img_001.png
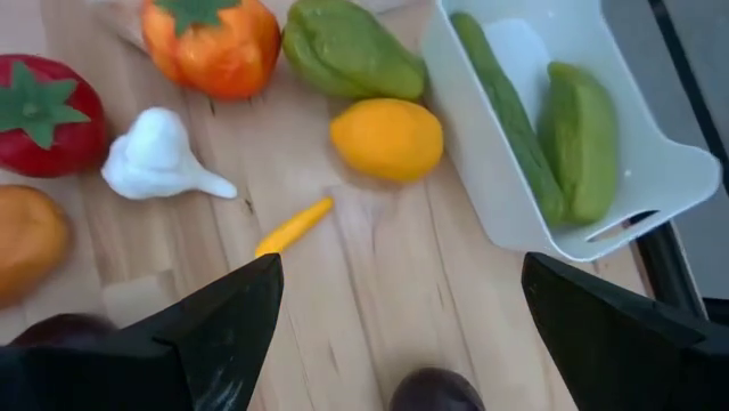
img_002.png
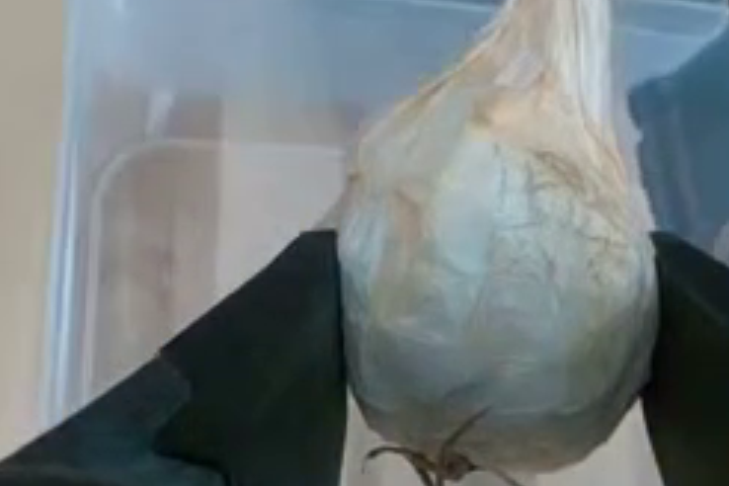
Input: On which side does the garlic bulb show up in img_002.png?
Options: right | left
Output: right
